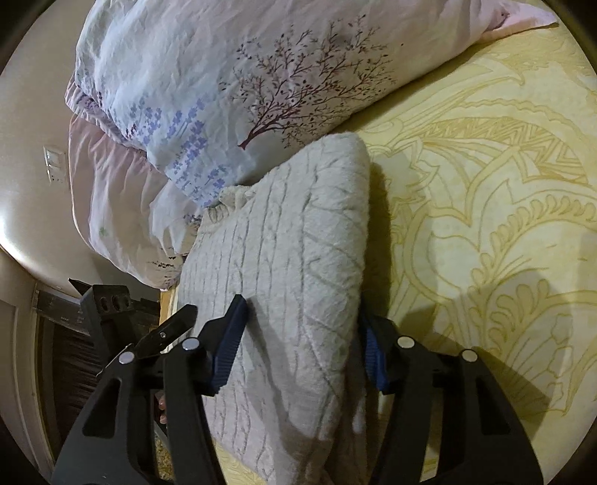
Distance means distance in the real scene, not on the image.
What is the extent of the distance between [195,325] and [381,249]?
0.520 feet

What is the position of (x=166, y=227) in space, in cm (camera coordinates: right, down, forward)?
(-21.7, -2.6, 33.5)

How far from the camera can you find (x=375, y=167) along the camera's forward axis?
0.459 feet

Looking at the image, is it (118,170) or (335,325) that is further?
(118,170)

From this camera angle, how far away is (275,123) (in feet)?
0.522

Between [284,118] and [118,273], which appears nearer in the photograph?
[284,118]

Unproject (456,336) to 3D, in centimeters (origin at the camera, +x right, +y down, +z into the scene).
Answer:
(6.8, 4.0, 7.5)

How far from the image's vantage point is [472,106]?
8.7cm

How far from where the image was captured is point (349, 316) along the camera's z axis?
8.6cm

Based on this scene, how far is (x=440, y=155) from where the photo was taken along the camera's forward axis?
0.102 metres

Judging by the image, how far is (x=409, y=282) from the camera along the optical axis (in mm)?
102

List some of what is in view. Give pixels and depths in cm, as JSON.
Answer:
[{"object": "pillow", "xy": [243, 75], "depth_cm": 12.2}, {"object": "sweater", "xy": [291, 269], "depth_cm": 10.3}, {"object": "bedspread", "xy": [485, 223], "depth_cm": 7.7}]

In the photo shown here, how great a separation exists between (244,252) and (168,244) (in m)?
0.313

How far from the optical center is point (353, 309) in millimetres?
87

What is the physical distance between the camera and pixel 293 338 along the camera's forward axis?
9.0cm

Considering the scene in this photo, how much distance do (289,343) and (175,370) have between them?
0.158 ft

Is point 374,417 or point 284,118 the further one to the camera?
point 284,118

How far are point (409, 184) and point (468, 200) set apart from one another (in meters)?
0.037
